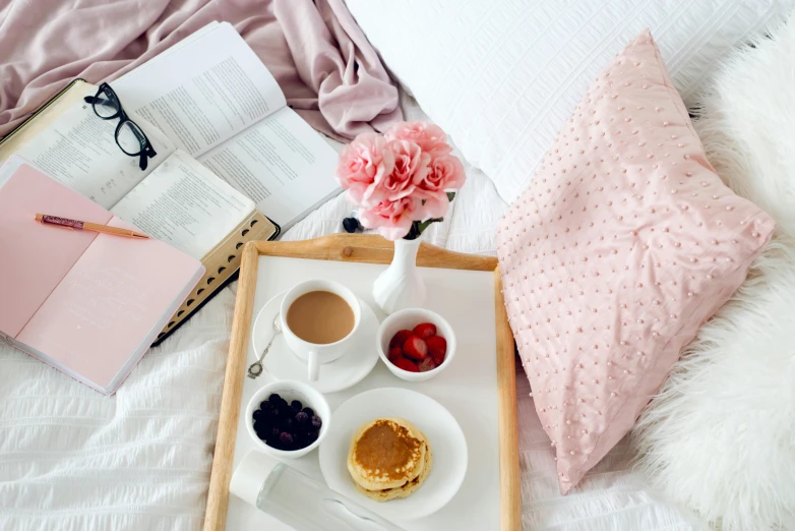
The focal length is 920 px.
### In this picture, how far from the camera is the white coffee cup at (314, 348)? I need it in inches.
Around 40.6 in.

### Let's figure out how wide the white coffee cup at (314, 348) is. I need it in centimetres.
The white coffee cup at (314, 348): about 8.5 cm.

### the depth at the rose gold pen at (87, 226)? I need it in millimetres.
About 1151 mm from the camera.

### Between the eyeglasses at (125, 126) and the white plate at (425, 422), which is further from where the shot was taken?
The eyeglasses, it's more distant.

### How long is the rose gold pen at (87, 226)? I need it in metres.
My estimate is 0.142 m.

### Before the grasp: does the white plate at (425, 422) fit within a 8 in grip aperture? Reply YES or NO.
YES.

